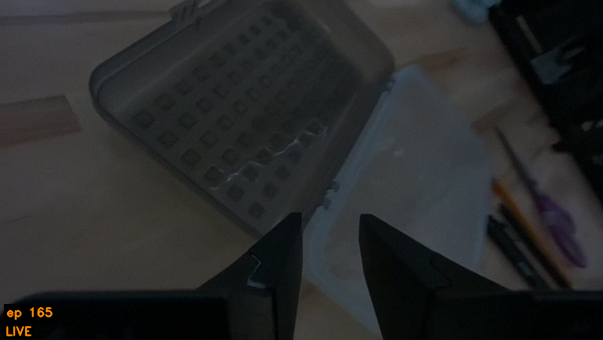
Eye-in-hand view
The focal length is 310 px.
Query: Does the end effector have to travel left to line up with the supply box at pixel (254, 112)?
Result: yes
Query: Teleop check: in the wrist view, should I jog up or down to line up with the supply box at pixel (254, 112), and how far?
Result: up by 20 mm
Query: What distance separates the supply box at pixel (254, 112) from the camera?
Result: ~230 mm
